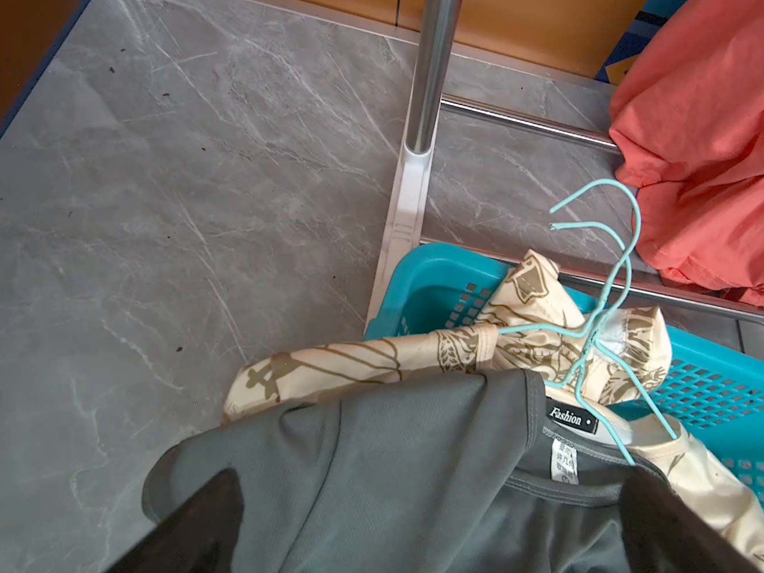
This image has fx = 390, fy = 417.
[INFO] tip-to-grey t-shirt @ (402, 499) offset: Left: 17 mm, down: 100 mm, forward: 65 mm
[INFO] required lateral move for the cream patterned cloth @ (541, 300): Right
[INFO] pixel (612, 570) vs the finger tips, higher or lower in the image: Lower
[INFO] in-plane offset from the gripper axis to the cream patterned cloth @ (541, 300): Right: 67 mm, down: 40 mm
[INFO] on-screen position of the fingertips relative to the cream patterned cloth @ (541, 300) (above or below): Below
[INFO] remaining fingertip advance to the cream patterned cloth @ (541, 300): 150 mm
